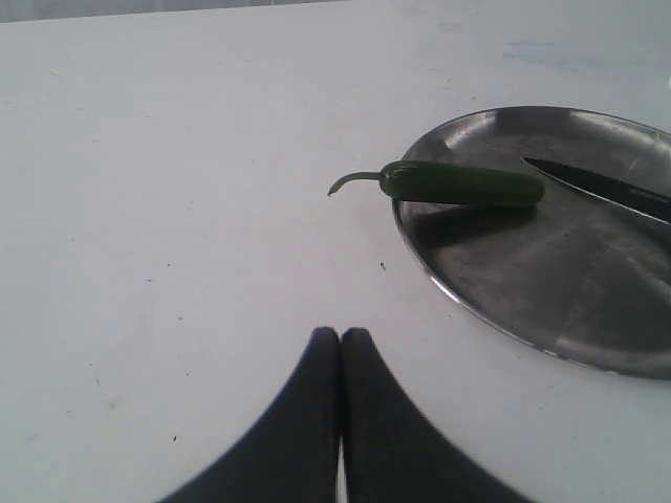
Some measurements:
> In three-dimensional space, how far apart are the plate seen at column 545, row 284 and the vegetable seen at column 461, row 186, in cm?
7.7 cm.
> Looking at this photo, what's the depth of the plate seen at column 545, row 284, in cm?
29.3 cm.
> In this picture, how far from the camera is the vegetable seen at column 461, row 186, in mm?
323 mm.
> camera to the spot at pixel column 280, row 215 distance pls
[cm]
34.1 cm.
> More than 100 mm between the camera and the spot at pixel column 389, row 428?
No.
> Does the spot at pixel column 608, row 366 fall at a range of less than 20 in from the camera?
Yes.
